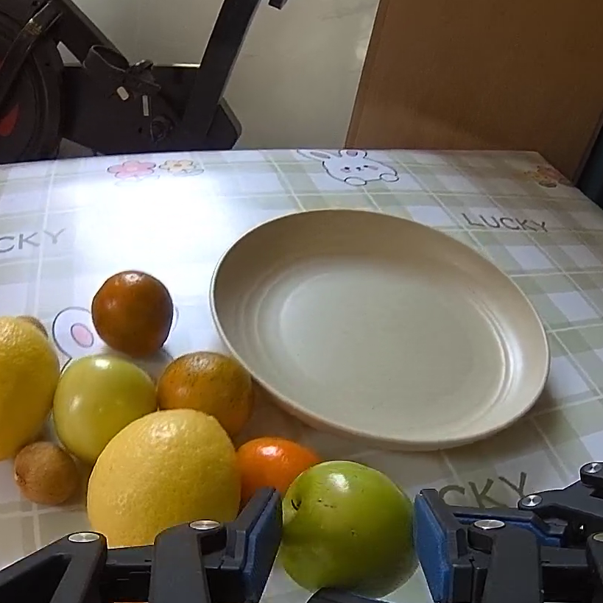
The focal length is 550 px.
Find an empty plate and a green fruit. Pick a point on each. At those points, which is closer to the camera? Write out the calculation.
Empty plate: pixel (518, 388), depth ≈ 29.1 cm
Green fruit: pixel (349, 528), depth ≈ 14.1 cm
Compare the depths: 14.1 < 29.1
Closer to the camera: green fruit
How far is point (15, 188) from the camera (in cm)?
36.8
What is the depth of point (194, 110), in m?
0.961
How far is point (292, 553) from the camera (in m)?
0.144
